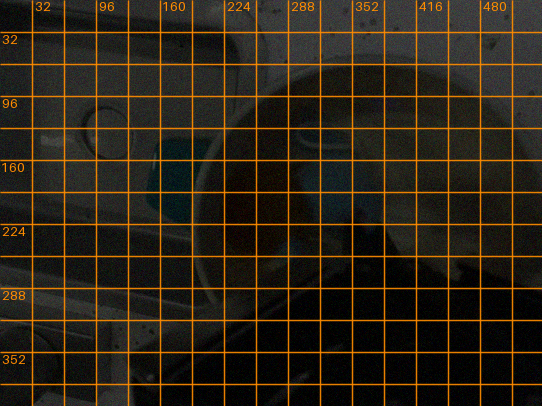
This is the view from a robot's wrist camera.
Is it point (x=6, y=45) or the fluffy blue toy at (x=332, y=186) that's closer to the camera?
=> fluffy blue toy at (x=332, y=186)
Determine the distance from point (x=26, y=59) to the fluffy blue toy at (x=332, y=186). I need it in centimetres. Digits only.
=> 26.4
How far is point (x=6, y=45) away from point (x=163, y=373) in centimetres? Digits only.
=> 31.8
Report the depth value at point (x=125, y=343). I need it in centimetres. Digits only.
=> 27.8
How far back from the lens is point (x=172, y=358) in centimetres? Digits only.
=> 8.6
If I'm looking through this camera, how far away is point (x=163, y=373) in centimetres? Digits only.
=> 8.2
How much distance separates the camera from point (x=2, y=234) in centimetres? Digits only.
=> 30.9
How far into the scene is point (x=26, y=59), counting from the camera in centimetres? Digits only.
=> 31.0
